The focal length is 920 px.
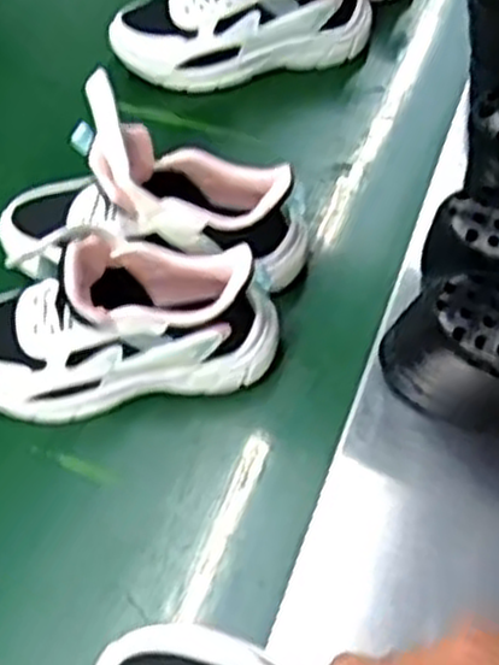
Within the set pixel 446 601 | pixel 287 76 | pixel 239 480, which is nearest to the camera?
pixel 446 601

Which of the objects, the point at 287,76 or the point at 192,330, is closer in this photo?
the point at 192,330

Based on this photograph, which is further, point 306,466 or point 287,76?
point 287,76

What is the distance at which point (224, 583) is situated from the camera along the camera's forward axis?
62.9 cm

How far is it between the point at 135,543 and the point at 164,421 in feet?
0.304

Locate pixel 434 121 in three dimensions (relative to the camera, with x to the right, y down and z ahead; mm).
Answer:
(152, -173, 745)

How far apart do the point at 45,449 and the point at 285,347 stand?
19.5 centimetres

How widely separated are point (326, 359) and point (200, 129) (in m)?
0.249

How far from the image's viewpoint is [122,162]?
64.7cm

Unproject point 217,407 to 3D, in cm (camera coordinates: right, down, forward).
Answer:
(-2.4, 5.6, 69.7)

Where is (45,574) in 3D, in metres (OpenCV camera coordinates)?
(-0.137, 0.160, 0.631)

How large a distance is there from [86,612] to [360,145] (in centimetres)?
45.6

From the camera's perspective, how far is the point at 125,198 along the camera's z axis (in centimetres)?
65.9

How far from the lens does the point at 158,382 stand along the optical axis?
67.8 centimetres

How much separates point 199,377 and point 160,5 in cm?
36.9

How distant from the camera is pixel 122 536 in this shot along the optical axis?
0.650 meters

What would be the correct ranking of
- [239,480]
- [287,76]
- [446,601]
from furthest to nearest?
[287,76], [239,480], [446,601]

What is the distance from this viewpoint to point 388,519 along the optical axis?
633 mm

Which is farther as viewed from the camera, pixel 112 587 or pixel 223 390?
pixel 223 390

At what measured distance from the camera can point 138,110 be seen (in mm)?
845

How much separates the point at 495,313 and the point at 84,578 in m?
0.321

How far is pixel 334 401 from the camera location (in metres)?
0.708

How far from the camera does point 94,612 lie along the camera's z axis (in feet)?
2.030
